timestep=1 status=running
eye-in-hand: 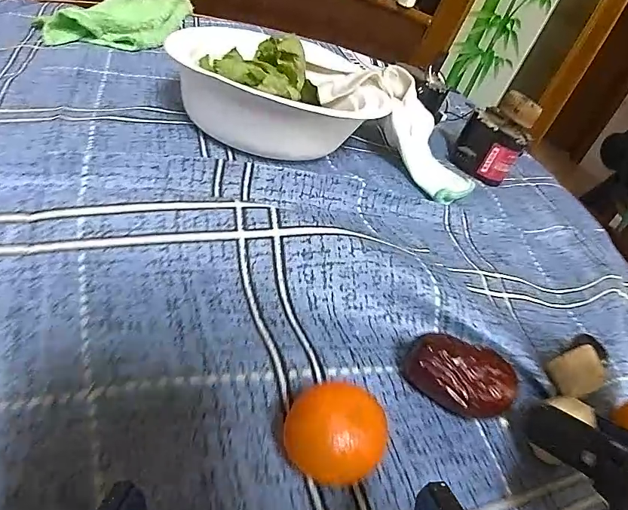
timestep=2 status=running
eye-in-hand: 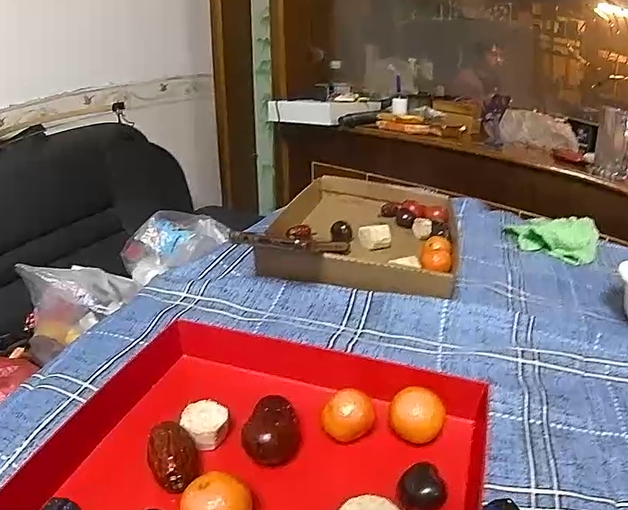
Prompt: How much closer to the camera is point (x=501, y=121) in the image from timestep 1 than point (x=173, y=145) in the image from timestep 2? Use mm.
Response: 1189 millimetres

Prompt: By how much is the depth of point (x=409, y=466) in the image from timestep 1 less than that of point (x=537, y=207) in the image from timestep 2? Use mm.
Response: 735 millimetres

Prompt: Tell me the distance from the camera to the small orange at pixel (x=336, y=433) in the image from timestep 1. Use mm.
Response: 130 millimetres

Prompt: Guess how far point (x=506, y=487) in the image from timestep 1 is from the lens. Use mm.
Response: 166 millimetres

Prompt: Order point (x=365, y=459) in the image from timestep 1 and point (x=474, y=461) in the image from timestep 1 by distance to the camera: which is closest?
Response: point (x=365, y=459) in the image from timestep 1

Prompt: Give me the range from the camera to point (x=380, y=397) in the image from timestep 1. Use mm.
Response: 181 millimetres

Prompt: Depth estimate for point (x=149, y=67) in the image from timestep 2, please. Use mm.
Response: 1454 millimetres

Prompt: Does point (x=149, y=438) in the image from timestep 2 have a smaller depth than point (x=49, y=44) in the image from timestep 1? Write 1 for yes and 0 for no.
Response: 1

